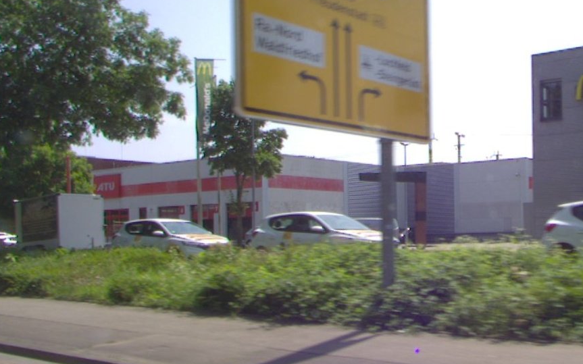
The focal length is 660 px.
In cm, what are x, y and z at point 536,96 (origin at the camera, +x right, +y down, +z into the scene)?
(1009, -348, 2640)

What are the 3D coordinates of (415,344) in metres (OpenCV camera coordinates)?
(1.51, 1.92, 7.95)

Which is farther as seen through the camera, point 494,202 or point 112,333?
point 494,202

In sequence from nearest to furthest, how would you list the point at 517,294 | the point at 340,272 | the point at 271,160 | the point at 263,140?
1. the point at 517,294
2. the point at 340,272
3. the point at 271,160
4. the point at 263,140

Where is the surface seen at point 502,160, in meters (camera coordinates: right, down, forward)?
(18.13, -1.94, 55.29)

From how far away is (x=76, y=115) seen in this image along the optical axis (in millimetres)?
23769

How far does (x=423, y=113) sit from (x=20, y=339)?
661 cm

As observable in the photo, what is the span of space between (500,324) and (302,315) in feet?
10.5

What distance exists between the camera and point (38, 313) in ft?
42.8

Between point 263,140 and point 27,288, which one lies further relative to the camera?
point 263,140

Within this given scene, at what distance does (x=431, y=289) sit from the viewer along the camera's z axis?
9.58 meters

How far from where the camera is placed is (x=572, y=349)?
7052 millimetres

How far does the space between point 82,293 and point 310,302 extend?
647 centimetres

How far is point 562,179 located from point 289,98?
20.3 metres

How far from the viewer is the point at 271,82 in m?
8.16

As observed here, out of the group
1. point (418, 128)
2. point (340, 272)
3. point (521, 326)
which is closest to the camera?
point (521, 326)

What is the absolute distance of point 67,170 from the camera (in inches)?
1737

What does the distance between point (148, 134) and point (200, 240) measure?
9.60 m

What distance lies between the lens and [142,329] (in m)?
10.6

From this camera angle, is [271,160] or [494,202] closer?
[271,160]

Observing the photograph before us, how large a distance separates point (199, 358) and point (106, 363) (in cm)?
114

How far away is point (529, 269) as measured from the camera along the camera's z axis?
33.7ft

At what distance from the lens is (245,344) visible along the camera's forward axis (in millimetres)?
8806
